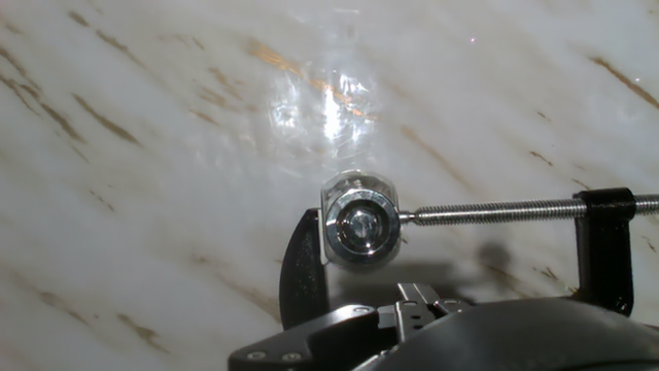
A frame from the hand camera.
Q1. Quick sanity check: the point at column 196, row 338 more than 30 cm out from the camera?
A1. yes

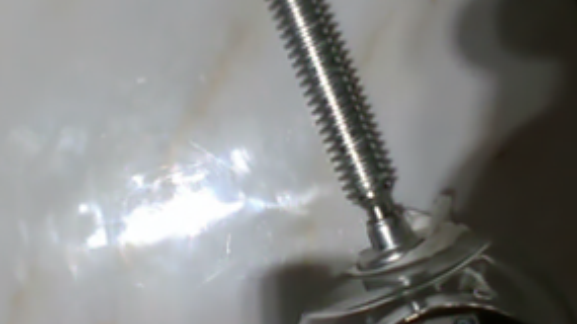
Q2. Quick sanity check: the point at column 543, row 146 more than 60 cm out from the camera?
A2. no

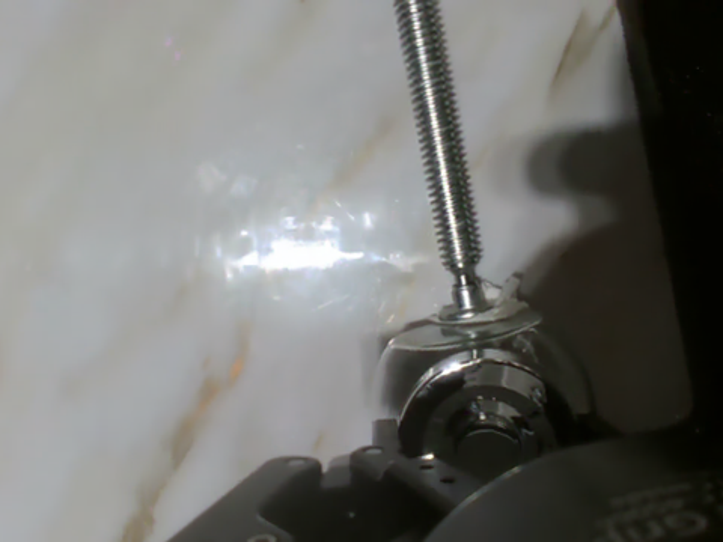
Q3. Quick sanity check: the shiny round lid at column 473, row 413 more than 10 cm out from the camera?
A3. yes

